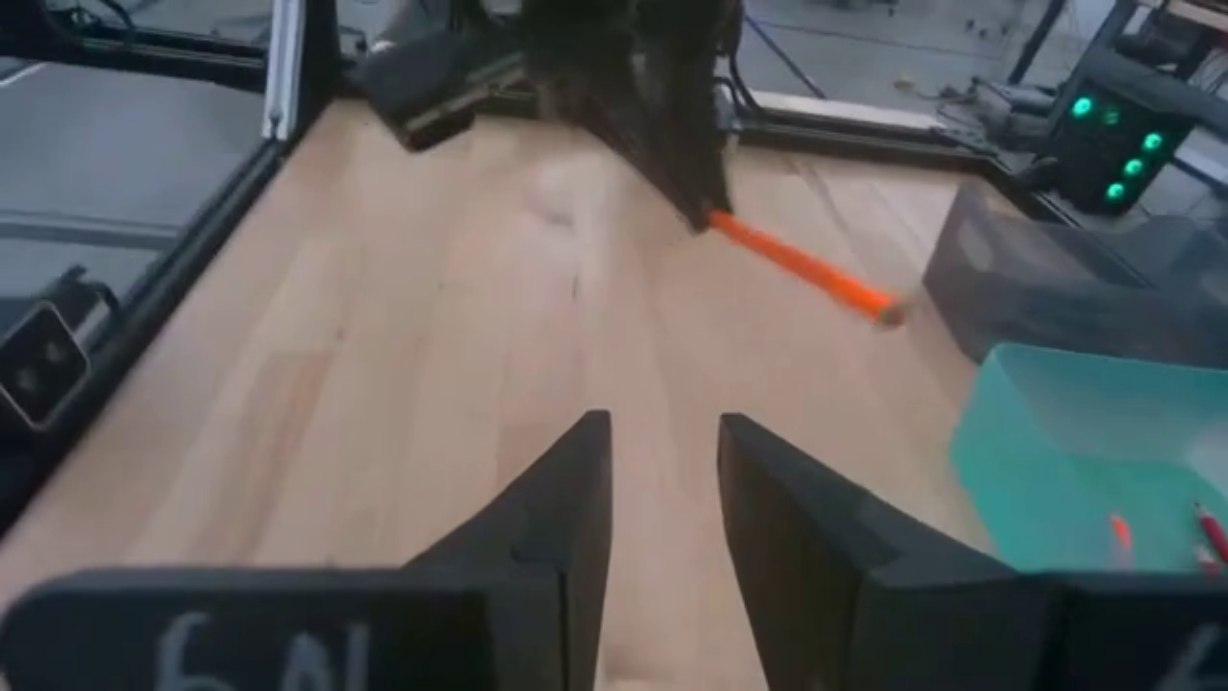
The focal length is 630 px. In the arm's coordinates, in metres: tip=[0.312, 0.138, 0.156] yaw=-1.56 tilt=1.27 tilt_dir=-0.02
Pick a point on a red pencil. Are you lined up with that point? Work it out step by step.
Red pencil: at (1213, 528)
Where the gripper would land if lowered straight down: below the image
Gap right in the image ≈ 0.342 m
Gap up in the image ≈ 0.132 m
Image right, in the arm's axes = (cos(yaw), sin(yaw)) = (cos(-1.56), sin(-1.56)) = (0.011, -1.000)
Image up, in the arm's axes = (-sin(yaw), cos(yaw)) = (1.000, 0.011)
Move = gap right · image right + gap up · image up = 0.342 · (0.011, -1.000) + 0.132 · (1.000, 0.011) = (0.136, -0.341) m
New position = tip + move = (0.312, 0.138) + (0.136, -0.341) = (0.448, -0.203) m
Distance to move = √(0.136² + (-0.341)²) = 0.367 m
Lined up (within 0.02 m)? 0.367 ≥ 0.02, so no
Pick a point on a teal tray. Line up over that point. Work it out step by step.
Teal tray: at (1088, 440)
Where the gripper would land if lowered straight down: below the image
Gap right in the image ≈ 0.297 m
Gap up in the image ≈ 0.184 m
Image right, in the arm's axes = (cos(yaw), sin(yaw)) = (cos(-1.56), sin(-1.56)) = (0.011, -1.000)
Image up, in the arm's axes = (-sin(yaw), cos(yaw)) = (1.000, 0.011)
Move = gap right · image right + gap up · image up = 0.297 · (0.011, -1.000) + 0.184 · (1.000, 0.011) = (0.187, -0.295) m
New position = tip + move = (0.312, 0.138) + (0.187, -0.295) = (0.499, -0.157) m
Distance to move = √(0.187² + (-0.295)²) = 0.349 m
Lined up to begin with (within 0.02 m)? 0.349 ≥ 0.02, so no
